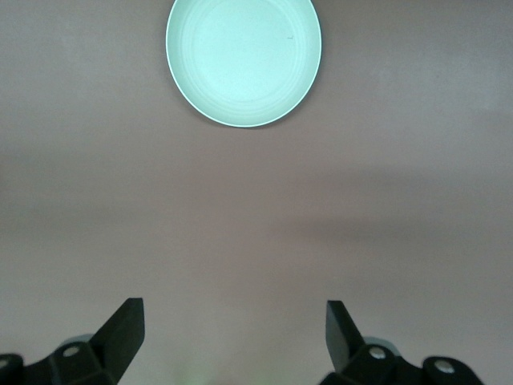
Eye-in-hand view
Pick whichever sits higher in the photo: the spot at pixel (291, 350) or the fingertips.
the fingertips
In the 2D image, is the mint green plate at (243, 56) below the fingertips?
no
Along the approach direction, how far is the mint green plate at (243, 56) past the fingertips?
33.6 centimetres
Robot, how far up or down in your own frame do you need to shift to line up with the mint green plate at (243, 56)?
23.1 centimetres up
